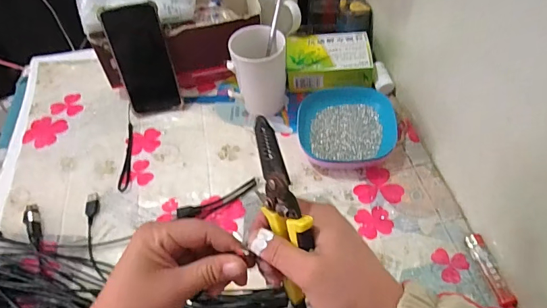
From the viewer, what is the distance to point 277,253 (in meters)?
0.284

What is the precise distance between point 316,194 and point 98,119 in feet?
1.215

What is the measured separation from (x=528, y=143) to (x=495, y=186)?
84 mm

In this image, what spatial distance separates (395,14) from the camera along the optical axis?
58.2cm

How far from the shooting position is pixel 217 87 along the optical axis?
2.231 ft

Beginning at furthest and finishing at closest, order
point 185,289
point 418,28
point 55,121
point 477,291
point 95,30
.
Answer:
1. point 55,121
2. point 95,30
3. point 418,28
4. point 477,291
5. point 185,289

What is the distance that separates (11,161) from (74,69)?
0.202 metres

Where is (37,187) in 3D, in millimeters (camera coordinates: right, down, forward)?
(-326, 46, 585)

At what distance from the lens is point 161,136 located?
0.625 m

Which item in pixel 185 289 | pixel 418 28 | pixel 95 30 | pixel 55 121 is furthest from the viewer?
pixel 55 121

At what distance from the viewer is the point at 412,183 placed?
54.1 centimetres

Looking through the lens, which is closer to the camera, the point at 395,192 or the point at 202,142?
the point at 395,192

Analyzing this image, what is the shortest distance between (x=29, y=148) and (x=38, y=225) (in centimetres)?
15.7

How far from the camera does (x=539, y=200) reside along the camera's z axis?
0.365 m

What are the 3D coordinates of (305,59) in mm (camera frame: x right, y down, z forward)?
(53, -154, 645)

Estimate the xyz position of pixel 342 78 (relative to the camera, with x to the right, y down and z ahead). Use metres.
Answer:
(0.111, -0.120, 0.632)

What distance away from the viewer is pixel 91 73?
2.374 feet

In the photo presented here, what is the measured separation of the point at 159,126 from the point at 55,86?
218 millimetres

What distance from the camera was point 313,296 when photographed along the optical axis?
0.855ft

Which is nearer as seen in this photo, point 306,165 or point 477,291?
point 477,291

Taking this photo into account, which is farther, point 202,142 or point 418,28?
point 202,142

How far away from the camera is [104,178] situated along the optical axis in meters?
0.584

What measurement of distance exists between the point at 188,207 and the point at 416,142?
0.336m
